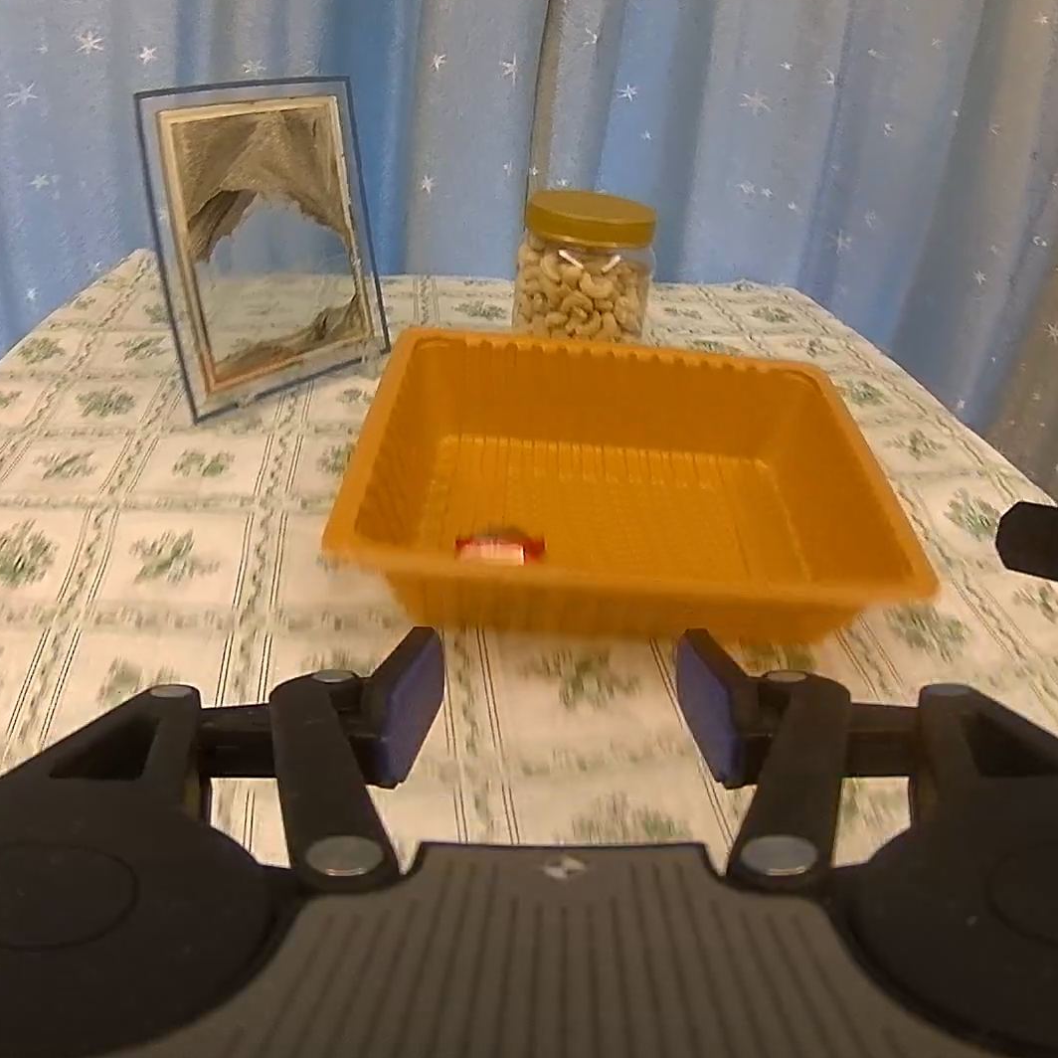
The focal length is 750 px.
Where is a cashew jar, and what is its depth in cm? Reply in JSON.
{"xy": [582, 272], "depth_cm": 49.5}
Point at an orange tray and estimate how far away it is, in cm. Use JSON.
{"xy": [782, 420], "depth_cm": 47.0}
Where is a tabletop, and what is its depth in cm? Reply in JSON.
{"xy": [86, 531], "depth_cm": 35.6}
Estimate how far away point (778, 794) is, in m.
0.07
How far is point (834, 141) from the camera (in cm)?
83.5
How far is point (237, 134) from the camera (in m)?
0.43
